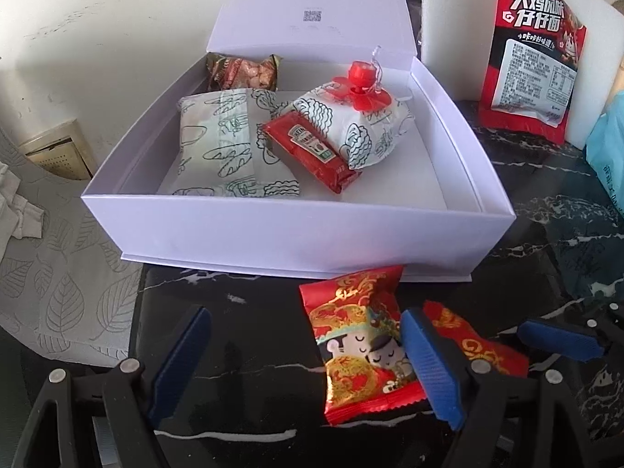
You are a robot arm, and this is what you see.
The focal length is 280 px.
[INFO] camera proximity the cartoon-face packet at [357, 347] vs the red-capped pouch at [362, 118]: The cartoon-face packet.
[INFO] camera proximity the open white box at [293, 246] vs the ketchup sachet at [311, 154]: The open white box.
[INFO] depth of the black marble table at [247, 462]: 0.09 m.
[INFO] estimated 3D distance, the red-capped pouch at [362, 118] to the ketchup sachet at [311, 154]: 0.04 m.
